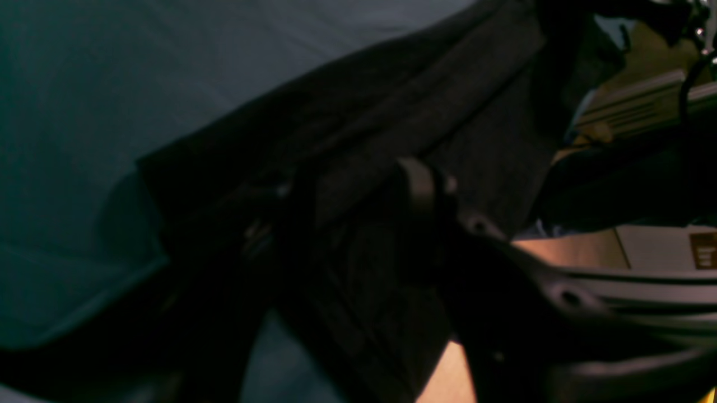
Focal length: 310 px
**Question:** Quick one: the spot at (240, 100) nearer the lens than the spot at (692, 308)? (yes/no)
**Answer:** Yes.

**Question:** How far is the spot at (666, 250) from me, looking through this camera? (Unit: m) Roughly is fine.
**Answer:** In camera coordinates, the spot at (666, 250) has a depth of 2.74 m.

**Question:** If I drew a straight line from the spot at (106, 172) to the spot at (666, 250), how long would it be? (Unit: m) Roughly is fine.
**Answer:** The real-world distance between the spot at (106, 172) and the spot at (666, 250) is approximately 3.91 m.

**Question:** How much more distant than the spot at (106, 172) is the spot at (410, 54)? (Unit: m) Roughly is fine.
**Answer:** The range offset of the spot at (410, 54) beyond the spot at (106, 172) is 0.12 m.

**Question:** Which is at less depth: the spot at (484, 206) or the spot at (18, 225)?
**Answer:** Between the spot at (484, 206) and the spot at (18, 225), the one that comes first in depth is the spot at (18, 225).

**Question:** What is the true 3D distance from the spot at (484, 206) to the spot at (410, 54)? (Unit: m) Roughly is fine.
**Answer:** The estimated distance from the spot at (410, 54) to the spot at (484, 206) is 0.16 m.

